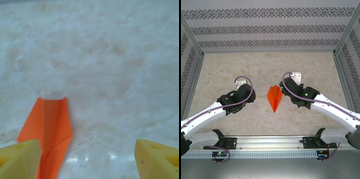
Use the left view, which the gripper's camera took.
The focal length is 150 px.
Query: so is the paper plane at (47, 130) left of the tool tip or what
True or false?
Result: true
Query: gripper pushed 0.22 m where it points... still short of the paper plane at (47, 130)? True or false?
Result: false
